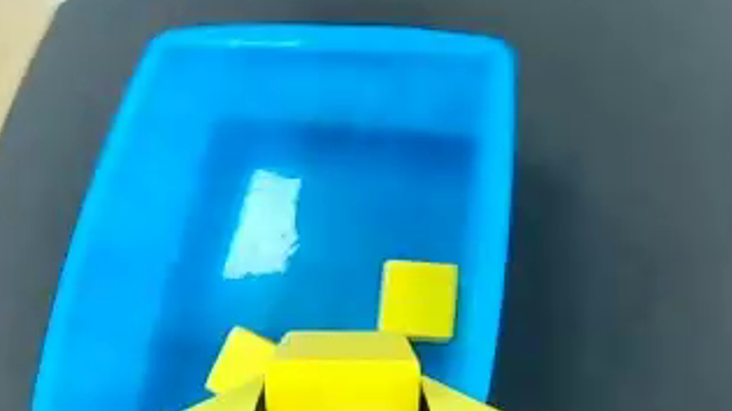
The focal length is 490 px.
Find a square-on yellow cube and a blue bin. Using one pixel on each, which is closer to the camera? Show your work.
Square-on yellow cube: pixel (419, 291), depth ≈ 20.1 cm
Blue bin: pixel (280, 159), depth ≈ 26.1 cm
Compare the depths: 20.1 < 26.1
Closer to the camera: square-on yellow cube
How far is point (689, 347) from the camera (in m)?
0.189
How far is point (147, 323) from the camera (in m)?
0.231
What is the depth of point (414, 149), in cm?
25.0
